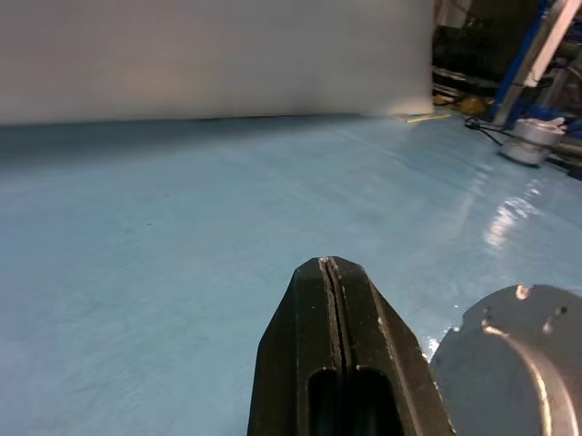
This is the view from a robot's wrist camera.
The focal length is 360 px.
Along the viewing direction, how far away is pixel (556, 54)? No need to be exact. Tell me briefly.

By my estimate, pixel (556, 54) is 99cm from the camera.

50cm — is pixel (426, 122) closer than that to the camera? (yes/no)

no

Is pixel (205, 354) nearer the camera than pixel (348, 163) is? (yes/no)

yes

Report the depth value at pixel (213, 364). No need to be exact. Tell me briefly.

From the viewpoint of this photo, pixel (213, 364) is 20cm away.

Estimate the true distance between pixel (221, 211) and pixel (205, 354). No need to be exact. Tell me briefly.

Between pixel (221, 211) and pixel (205, 354), the distance is 16cm.

